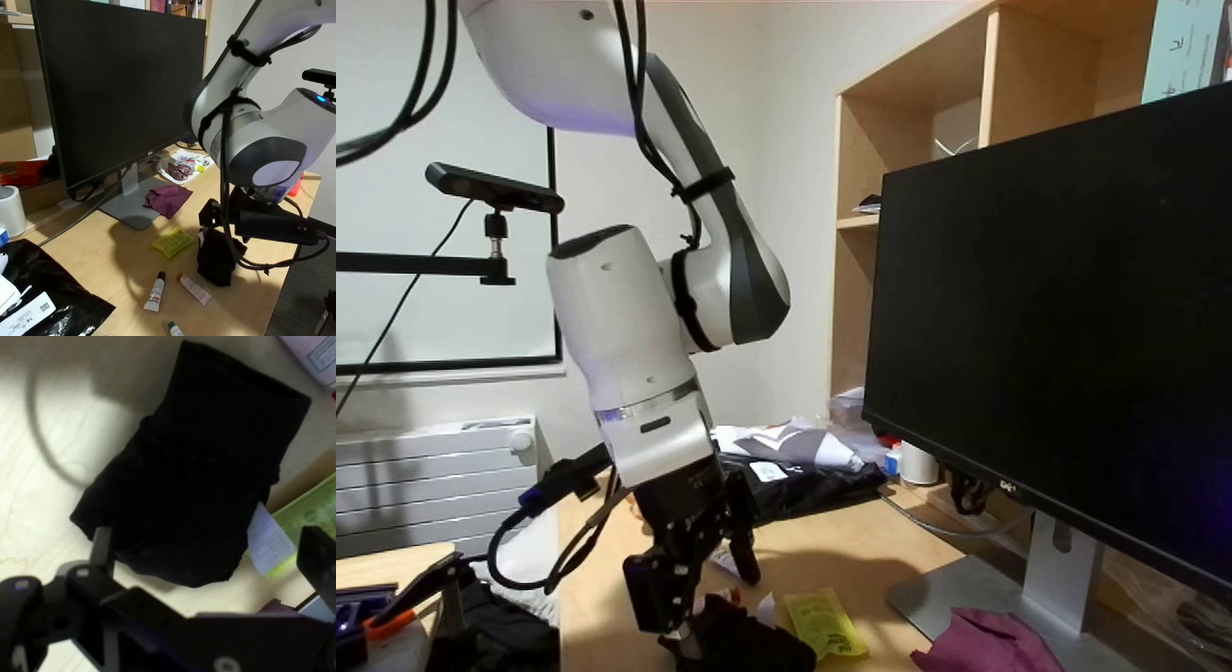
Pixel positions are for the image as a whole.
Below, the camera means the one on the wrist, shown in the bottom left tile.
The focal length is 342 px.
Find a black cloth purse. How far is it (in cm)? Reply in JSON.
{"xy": [193, 476], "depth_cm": 17.7}
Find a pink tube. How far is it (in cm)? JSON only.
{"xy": [324, 359], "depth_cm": 17.6}
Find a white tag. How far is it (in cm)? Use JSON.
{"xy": [269, 538], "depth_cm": 18.3}
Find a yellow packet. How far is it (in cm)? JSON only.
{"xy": [328, 508], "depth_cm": 23.6}
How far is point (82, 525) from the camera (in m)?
0.185
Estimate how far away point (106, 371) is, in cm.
17.7
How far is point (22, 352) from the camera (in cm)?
16.5
